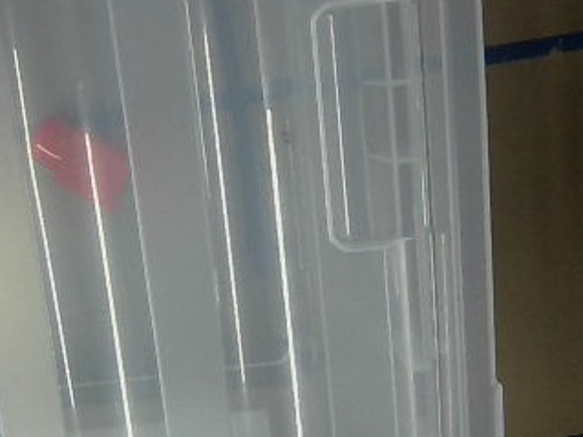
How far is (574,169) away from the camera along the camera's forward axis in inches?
19.43

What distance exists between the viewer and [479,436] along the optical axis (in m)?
0.324

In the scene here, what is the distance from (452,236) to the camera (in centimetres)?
31.1

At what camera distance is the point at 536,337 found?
51.4cm

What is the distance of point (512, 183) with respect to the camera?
49.2 centimetres

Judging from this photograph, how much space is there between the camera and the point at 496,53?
476mm

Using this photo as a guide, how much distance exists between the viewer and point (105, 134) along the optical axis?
1.221 feet

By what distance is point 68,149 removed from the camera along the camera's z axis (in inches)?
14.60
